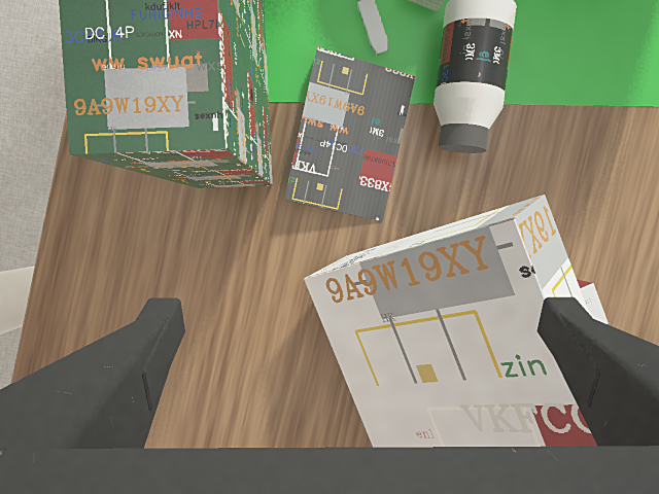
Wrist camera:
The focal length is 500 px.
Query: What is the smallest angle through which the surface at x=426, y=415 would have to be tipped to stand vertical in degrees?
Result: 47 deg.
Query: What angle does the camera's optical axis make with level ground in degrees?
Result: 86 deg.
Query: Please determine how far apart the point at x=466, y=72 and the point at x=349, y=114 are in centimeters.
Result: 7.8 cm.
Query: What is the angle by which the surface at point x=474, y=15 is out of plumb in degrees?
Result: 66 deg.
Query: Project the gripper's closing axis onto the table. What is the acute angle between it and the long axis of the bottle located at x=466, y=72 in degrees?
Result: 83 deg.
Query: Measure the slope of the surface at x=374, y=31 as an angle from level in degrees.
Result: 1 deg.
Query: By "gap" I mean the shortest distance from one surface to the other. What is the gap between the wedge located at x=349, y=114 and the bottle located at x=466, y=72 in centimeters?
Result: 1.7 cm.
